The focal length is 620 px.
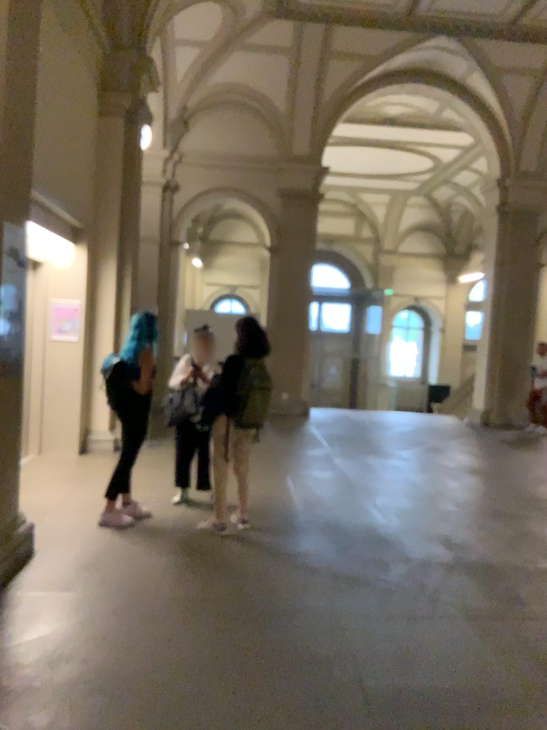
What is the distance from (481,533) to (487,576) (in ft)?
2.90

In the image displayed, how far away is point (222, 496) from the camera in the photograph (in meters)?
4.85

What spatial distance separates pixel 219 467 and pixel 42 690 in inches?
94.5

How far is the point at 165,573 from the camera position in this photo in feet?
12.6

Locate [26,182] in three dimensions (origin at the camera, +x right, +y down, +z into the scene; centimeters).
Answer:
(-147, -106, 365)

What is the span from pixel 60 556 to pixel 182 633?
128cm

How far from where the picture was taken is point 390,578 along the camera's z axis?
13.0ft

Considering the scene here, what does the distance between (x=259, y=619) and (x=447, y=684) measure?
1019mm

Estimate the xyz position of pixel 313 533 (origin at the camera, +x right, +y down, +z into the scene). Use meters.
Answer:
(0.30, 1.31, 4.76)

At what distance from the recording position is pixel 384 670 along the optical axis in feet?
9.46

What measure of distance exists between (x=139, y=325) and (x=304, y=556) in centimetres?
213

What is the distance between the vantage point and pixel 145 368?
4.72m

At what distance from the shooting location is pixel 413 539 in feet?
15.5

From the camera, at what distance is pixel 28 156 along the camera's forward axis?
12.0 feet

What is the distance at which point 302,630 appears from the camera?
323 cm

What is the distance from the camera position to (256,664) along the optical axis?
9.41 feet

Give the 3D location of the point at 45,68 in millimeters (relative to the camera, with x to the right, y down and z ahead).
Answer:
(-1805, -2318, 4867)
